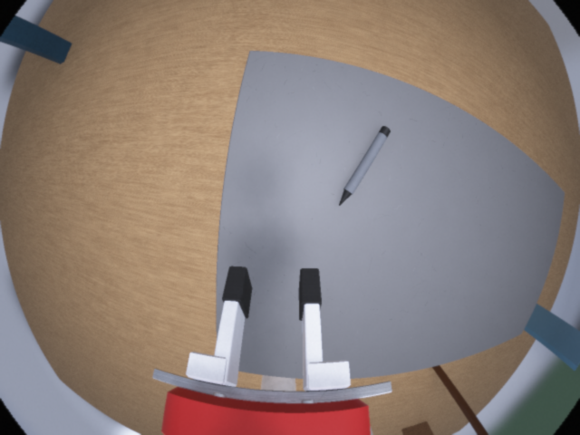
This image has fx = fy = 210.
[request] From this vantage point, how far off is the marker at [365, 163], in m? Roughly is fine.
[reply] ~0.28 metres
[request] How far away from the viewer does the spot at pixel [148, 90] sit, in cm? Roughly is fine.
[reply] ~84 centimetres
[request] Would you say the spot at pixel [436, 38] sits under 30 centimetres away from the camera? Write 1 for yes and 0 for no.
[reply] 0
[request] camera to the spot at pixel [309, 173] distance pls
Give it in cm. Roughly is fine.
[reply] ~30 centimetres
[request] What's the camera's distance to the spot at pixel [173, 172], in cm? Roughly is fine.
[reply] ~92 centimetres
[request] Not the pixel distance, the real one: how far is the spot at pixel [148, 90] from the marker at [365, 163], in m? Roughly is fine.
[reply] ~1.22 metres
